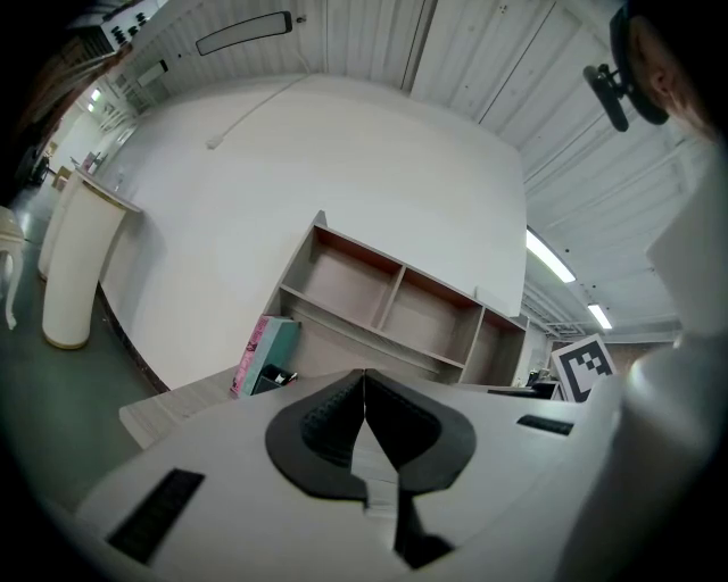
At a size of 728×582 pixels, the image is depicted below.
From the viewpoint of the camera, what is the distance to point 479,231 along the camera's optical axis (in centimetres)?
72.1

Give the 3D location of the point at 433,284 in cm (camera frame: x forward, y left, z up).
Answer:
(53.4, -23.2, 1.2)

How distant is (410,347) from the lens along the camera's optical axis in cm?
46.6

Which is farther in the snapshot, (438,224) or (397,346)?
(438,224)

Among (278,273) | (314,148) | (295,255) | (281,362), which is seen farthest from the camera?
(314,148)

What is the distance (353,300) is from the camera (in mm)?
605

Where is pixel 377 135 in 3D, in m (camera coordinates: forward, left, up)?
(0.776, -0.082, 0.859)

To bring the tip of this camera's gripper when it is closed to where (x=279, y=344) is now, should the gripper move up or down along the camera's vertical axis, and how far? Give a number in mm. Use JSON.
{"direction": "down", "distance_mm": 108}

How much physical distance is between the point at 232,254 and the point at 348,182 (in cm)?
58.5

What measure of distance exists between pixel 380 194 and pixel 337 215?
0.715 ft

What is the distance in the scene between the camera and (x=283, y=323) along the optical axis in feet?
1.39

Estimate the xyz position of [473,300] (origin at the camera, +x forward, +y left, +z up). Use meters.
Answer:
(0.505, -0.364, -0.041)

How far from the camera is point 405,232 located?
2.221 feet

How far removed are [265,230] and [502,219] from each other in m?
1.18

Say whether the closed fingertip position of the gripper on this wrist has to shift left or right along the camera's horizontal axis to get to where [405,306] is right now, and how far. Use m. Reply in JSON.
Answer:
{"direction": "right", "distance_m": 0.149}

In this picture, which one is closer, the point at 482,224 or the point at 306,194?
the point at 306,194

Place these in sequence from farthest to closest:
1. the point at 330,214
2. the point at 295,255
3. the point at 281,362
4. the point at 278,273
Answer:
the point at 330,214
the point at 278,273
the point at 281,362
the point at 295,255

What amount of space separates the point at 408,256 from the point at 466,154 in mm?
897

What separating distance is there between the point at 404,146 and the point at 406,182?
29.2 centimetres

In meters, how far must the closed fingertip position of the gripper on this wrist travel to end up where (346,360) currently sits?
0.50

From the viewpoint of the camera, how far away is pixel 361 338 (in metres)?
0.58

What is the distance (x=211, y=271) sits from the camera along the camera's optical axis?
0.58m

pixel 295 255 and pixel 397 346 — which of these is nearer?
pixel 295 255

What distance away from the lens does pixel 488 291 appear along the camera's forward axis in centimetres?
65.1

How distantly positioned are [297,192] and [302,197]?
36 millimetres

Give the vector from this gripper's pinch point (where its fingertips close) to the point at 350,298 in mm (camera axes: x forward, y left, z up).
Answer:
(496, 49, 18)

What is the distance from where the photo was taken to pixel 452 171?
0.78m
